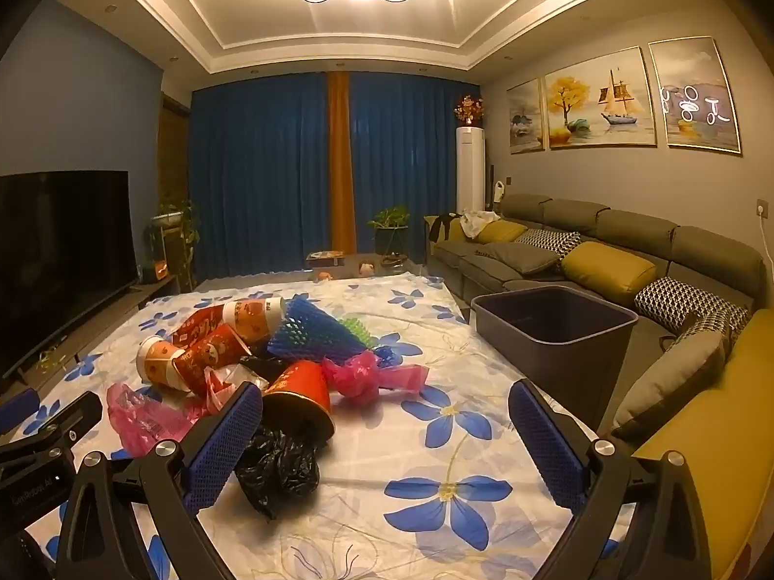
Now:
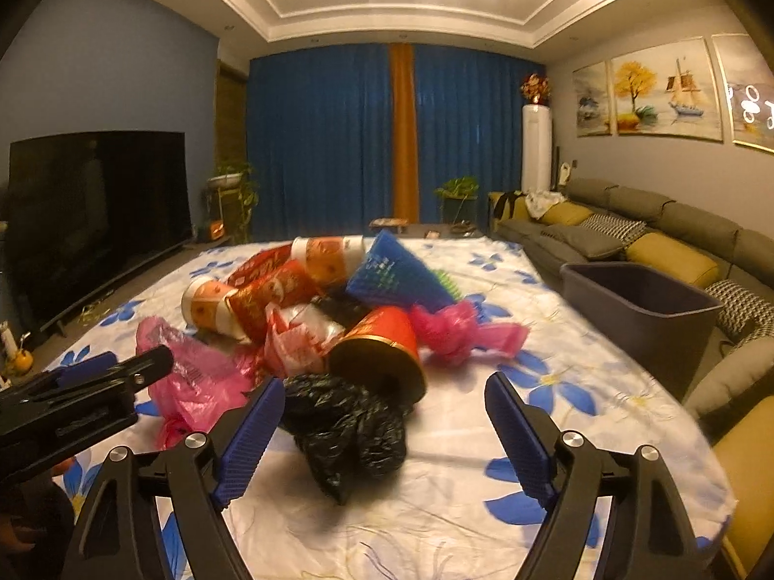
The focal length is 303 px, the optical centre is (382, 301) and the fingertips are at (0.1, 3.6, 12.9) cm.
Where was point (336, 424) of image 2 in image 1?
[259, 461]
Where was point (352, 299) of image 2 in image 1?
[274, 355]
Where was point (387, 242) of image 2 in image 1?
[299, 304]
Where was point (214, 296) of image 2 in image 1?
[163, 356]
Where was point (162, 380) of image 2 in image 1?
[132, 435]
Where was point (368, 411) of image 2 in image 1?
[284, 450]
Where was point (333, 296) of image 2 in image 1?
[258, 354]
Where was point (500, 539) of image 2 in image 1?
[397, 543]
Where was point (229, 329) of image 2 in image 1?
[177, 385]
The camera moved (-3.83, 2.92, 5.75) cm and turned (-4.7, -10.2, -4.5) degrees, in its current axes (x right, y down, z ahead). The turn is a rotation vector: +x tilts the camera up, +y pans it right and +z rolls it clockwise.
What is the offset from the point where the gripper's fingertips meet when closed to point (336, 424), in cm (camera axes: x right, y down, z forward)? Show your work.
Same point in image 1: (259, 461)
Lens distortion: too large to triangulate
Estimated depth ≈ 16.5 cm
Right of the camera ≈ -2.7 cm
Down from the camera ≈ 7.1 cm
Offset = (right, down, depth) − fingertips = (-2.7, 7.1, 16.5) − (0.1, 3.6, 12.9) = (-2.8, 3.5, 3.6) cm
If I closed now, would that point be between the fingertips? no
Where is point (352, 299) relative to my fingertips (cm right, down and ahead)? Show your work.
Same point in image 1: (274, 355)
Lens distortion: too large to triangulate
Estimated depth ≈ 30.1 cm
Right of the camera = (x − centre x) × depth ÷ focal length = (352 − 382) × 30.1 ÷ 303 = -3.0 cm
Down from the camera = (y − centre y) × depth ÷ focal length = (299 − 301) × 30.1 ÷ 303 = -0.2 cm
Offset = (right, down, depth) − fingertips = (-3.0, -0.2, 30.1) − (0.1, 3.6, 12.9) = (-3.1, -3.8, 17.2) cm
If I closed now, would that point be between the fingertips? no
